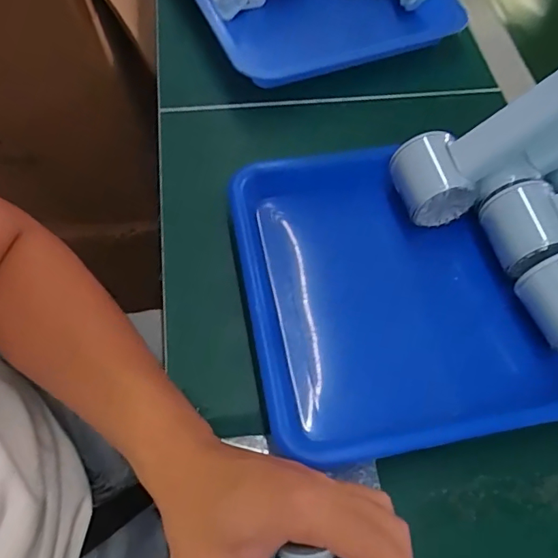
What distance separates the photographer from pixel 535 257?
14.34 inches

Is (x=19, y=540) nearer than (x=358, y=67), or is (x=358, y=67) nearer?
(x=19, y=540)

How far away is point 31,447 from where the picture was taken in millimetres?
359

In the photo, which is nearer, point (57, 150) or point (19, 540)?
point (19, 540)

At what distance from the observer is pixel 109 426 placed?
296 millimetres

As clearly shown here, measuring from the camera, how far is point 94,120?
1.803ft

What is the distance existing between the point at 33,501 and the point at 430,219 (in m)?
0.357

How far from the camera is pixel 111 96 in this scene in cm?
53.7

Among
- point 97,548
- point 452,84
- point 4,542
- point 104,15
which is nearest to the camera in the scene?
point 4,542

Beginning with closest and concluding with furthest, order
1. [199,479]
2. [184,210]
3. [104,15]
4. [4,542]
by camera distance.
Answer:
[199,479]
[4,542]
[104,15]
[184,210]

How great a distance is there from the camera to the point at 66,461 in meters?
0.397

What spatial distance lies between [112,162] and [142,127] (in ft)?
0.182

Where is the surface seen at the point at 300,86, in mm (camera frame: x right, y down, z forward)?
(21, -192, 507)

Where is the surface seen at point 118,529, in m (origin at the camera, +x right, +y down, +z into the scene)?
(-0.137, 0.214, 0.429)

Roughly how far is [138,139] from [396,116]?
282 mm

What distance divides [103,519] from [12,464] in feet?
0.392

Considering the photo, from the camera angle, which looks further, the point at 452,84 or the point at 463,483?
the point at 452,84

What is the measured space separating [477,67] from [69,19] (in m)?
0.403

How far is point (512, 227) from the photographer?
38.1cm

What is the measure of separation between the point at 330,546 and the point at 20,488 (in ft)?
0.693

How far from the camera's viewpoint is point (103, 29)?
1.604 feet

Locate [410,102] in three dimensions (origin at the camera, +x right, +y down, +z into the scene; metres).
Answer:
(0.137, -0.183, 0.527)

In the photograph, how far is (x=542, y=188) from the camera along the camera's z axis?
1.263 feet
